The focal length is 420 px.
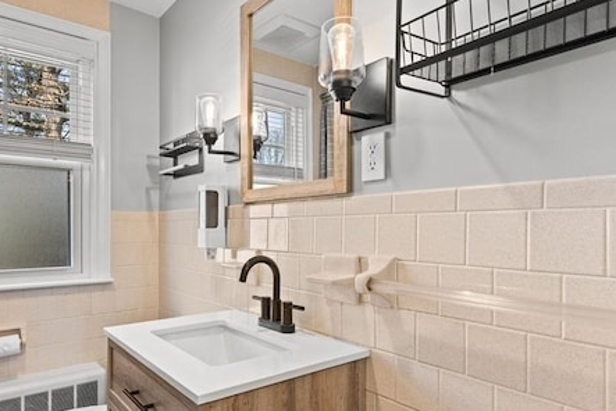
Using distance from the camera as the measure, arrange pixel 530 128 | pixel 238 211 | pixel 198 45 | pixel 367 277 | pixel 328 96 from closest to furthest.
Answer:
pixel 530 128
pixel 367 277
pixel 328 96
pixel 238 211
pixel 198 45

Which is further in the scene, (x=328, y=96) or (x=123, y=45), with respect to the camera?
(x=123, y=45)

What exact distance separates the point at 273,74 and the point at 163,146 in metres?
0.97

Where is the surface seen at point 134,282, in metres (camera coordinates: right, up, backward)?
(-0.98, -0.43, -2.27)

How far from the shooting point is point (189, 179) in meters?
2.11

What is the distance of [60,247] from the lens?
6.89 ft

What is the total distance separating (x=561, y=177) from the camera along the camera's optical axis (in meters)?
0.89

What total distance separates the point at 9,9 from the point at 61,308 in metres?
1.49

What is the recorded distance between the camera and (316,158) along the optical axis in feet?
4.57

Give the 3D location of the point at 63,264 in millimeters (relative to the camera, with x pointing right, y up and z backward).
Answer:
(-1296, -312, -2104)

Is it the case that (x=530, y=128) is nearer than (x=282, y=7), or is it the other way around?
(x=530, y=128)

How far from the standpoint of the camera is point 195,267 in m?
2.01

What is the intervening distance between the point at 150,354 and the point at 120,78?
1.74m

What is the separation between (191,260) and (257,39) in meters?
1.06

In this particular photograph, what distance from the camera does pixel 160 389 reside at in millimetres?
1041

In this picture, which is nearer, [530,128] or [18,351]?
[530,128]

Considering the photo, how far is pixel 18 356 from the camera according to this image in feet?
6.17

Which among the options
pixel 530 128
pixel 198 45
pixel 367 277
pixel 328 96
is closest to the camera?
pixel 530 128

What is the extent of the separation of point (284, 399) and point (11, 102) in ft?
6.44

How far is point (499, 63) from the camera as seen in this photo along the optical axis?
955 millimetres

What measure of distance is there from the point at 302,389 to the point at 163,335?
1.92 feet

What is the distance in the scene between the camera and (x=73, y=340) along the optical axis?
2.05 meters

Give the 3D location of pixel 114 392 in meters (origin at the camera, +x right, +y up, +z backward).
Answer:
(-0.65, -0.63, -1.34)
